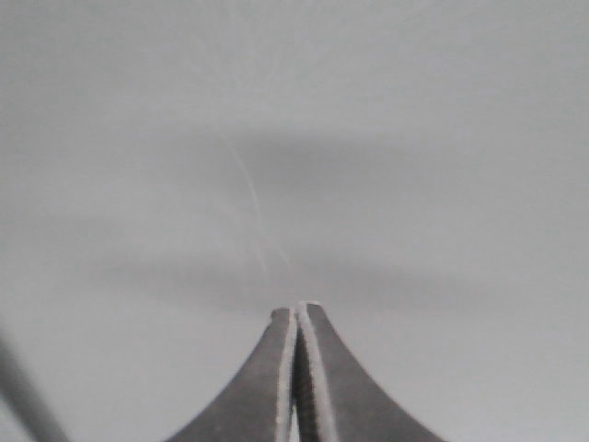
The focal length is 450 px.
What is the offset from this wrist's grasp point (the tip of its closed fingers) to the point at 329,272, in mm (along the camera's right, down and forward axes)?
(17, 2, 133)

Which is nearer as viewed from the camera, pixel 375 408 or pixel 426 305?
pixel 375 408

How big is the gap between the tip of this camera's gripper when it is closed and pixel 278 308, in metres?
0.149

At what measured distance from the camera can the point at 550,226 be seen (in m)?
0.223

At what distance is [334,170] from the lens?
0.731 feet

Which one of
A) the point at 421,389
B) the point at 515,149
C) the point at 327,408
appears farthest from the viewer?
the point at 421,389

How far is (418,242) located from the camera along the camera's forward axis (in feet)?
0.773

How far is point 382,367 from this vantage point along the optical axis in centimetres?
28.3

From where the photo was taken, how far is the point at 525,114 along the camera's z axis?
0.650 feet

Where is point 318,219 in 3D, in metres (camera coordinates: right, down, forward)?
(0.011, 0.004, 0.235)

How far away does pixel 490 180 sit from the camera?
21.6 cm

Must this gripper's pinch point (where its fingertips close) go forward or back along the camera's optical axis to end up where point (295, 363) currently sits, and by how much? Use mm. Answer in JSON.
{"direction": "back", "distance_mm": 27}

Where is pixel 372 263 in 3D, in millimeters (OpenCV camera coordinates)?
(40, 28, 245)

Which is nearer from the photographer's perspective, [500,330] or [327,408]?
[327,408]

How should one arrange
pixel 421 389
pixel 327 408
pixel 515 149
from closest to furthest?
pixel 327 408 < pixel 515 149 < pixel 421 389

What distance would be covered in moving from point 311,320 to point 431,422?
0.803 feet

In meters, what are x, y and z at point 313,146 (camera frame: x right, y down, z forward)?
(0.007, -0.031, 0.219)

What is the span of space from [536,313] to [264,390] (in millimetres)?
222

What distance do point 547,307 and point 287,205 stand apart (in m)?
0.151

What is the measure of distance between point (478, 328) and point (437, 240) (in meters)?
0.064

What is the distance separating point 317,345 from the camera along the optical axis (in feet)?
0.295

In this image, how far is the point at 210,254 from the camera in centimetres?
24.7

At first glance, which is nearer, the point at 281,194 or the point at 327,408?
the point at 327,408

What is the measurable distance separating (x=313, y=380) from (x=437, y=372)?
0.226 meters

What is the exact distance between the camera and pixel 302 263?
24.9 centimetres

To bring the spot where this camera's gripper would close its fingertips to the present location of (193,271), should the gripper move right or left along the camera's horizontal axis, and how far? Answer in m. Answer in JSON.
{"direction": "left", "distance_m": 0.059}

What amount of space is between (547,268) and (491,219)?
42mm
